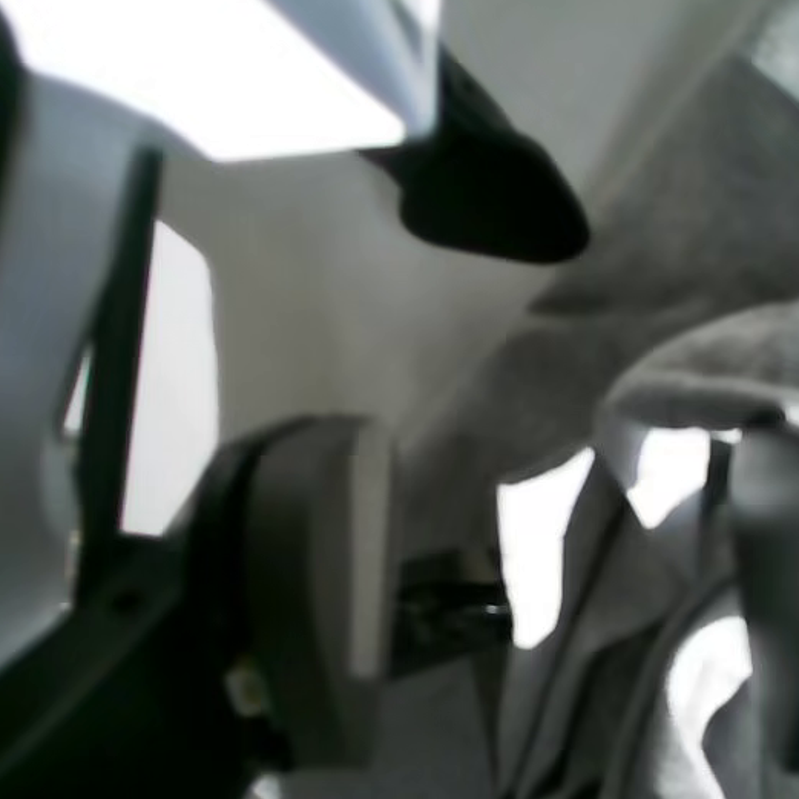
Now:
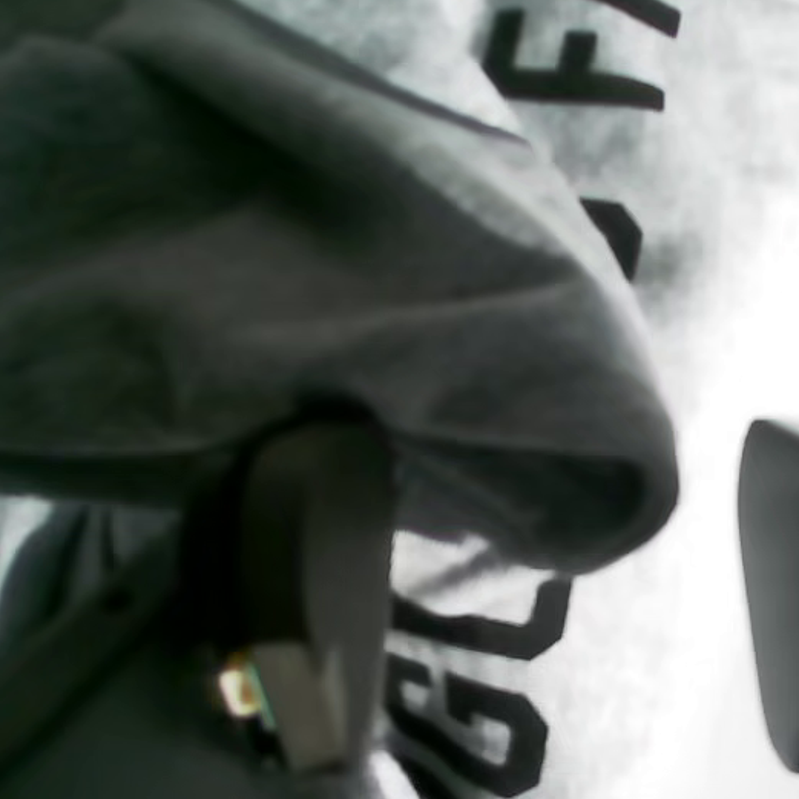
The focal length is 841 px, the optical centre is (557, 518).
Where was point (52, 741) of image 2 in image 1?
on the gripper
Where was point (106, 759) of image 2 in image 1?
on the gripper
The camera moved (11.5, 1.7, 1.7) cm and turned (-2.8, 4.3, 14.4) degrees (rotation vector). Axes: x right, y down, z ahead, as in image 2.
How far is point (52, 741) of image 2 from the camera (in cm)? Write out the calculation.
In image 1: it moves with the camera, so can't triangulate
Depth by eye ≈ 6.3 cm
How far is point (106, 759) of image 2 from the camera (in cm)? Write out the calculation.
In image 1: it moves with the camera, so can't triangulate
Depth by eye ≈ 6.9 cm
